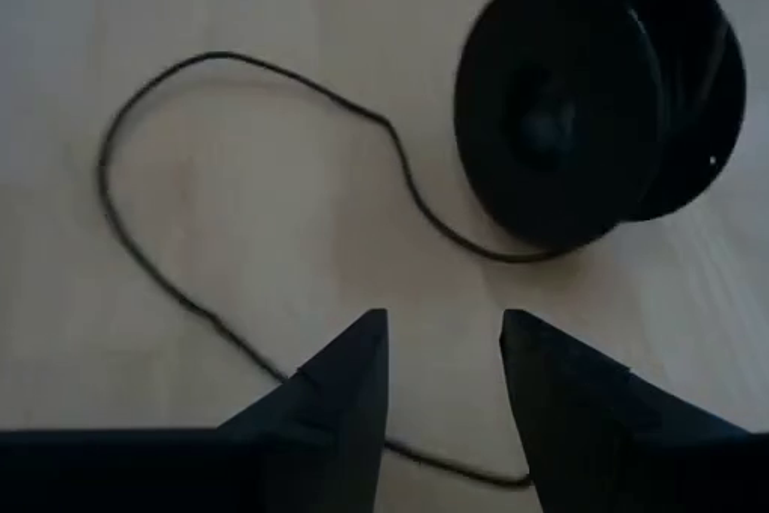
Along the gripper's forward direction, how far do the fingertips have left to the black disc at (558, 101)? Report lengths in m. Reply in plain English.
About 0.031 m along the axis.
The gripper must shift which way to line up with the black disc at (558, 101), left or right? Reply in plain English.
The black disc at (558, 101)? right.
